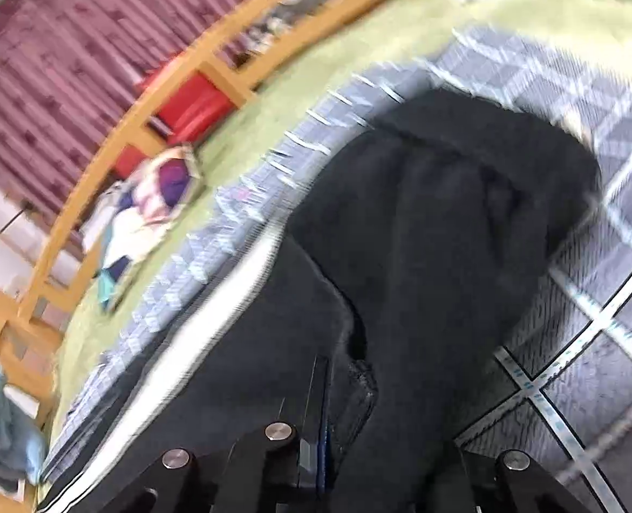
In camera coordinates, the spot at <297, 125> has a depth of 435mm.
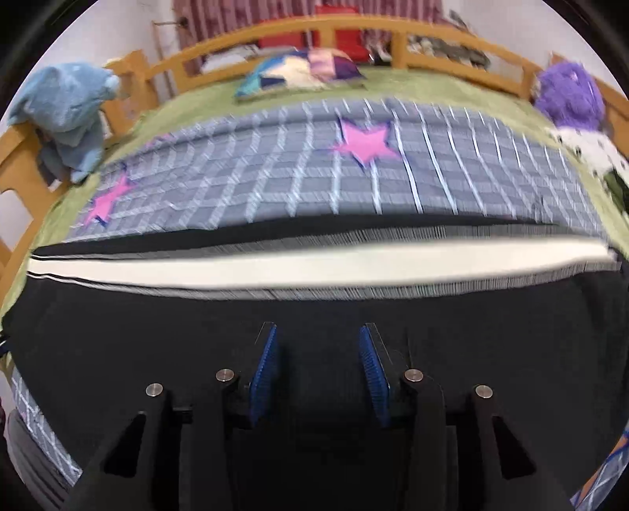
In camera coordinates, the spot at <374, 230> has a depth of 172mm.
